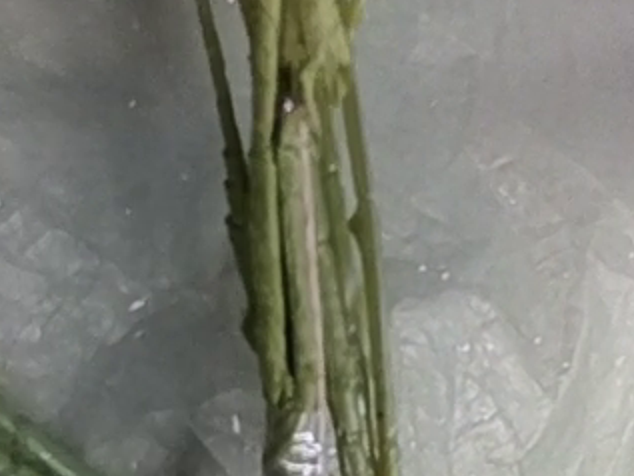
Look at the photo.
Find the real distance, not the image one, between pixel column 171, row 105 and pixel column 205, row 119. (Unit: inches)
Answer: approx 0.2 inches
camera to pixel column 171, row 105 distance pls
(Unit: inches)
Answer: The camera is 3.6 inches from pixel column 171, row 105.
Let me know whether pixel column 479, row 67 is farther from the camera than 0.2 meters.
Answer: nope
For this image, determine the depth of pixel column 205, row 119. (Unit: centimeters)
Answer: The depth is 9.6 centimeters.
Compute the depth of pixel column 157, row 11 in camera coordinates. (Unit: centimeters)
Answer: 9.2 centimeters from the camera.
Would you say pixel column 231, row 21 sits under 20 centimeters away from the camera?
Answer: yep
